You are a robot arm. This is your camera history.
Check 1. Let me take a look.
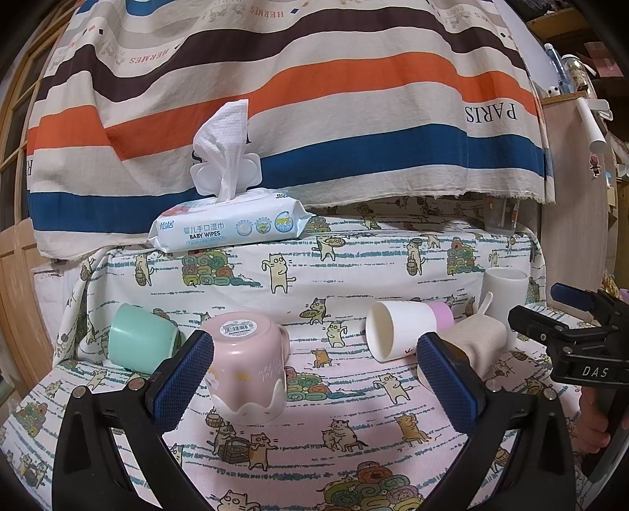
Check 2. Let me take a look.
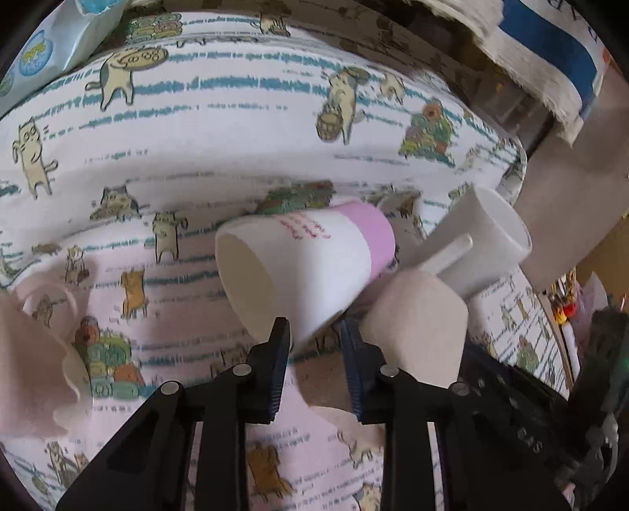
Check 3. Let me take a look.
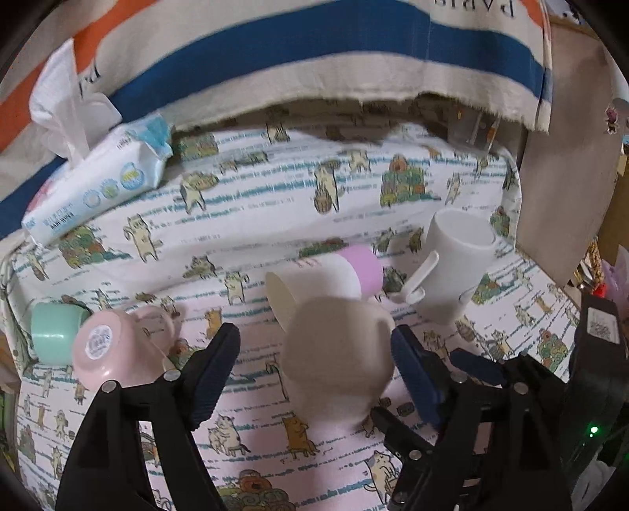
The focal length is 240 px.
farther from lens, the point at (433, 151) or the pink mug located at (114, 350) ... the point at (433, 151)
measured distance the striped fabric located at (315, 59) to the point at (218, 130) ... 162mm
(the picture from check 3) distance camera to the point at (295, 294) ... 196mm
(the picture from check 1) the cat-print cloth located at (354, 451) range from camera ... 156mm
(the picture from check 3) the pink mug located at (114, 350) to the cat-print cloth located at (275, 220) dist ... 192mm
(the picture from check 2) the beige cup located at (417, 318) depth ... 122mm
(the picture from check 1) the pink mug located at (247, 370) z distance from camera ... 176mm
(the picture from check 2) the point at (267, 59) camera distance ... 94mm
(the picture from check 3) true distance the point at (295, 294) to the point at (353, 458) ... 152mm
